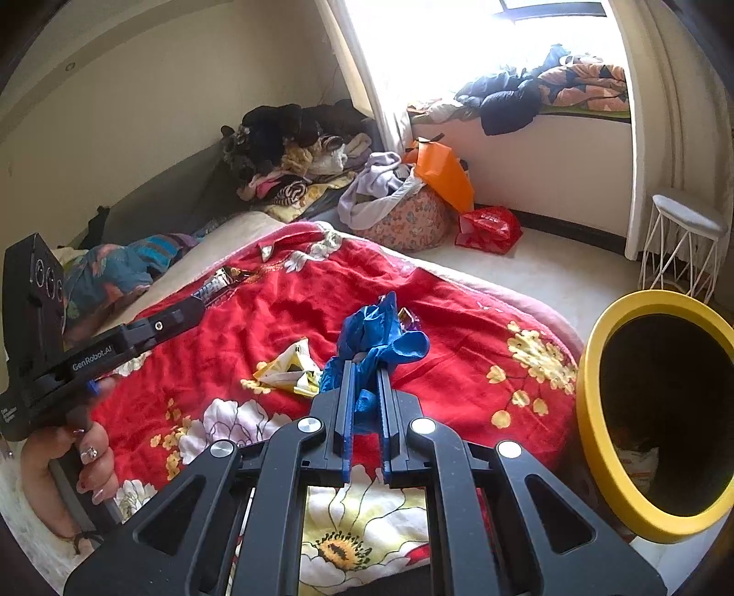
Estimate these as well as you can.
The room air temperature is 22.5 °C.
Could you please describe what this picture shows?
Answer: A gripper holds a crumpled item above a bed with a floral cover, while a hand holds another device at the left, an open bin stands at the right, and piles of clothes and fabric lie in the background.
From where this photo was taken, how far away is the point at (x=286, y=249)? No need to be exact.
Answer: 66 centimeters
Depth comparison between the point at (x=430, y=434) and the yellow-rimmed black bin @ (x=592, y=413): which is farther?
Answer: the yellow-rimmed black bin @ (x=592, y=413)
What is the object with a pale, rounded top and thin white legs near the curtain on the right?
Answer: A stool
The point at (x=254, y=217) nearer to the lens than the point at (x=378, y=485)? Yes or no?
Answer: no
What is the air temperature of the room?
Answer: The air temperature of the room is 22.5 °C.
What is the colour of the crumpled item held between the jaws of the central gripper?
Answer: Blue
